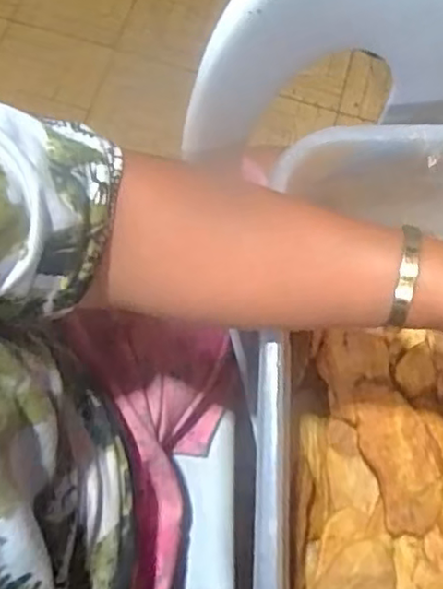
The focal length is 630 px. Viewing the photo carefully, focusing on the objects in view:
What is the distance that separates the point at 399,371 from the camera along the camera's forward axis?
1.765 ft

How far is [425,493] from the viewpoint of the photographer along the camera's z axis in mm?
501

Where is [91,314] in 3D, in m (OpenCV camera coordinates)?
(-0.094, 0.010, 0.489)

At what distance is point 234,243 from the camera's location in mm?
309

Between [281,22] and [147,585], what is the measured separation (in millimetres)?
395

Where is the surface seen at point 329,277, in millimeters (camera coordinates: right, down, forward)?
(54, -10, 316)

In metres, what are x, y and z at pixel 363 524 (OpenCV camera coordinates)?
(0.112, 0.171, 0.524)

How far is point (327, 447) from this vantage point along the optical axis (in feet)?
1.810

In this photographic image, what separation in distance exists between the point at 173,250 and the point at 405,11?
0.196 metres

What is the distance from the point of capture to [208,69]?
1.043 ft

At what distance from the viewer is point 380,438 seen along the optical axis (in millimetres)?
515

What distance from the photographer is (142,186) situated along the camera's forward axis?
1.041 feet

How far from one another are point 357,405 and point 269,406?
179 millimetres

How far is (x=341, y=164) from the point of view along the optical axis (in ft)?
1.363

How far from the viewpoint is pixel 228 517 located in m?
0.579
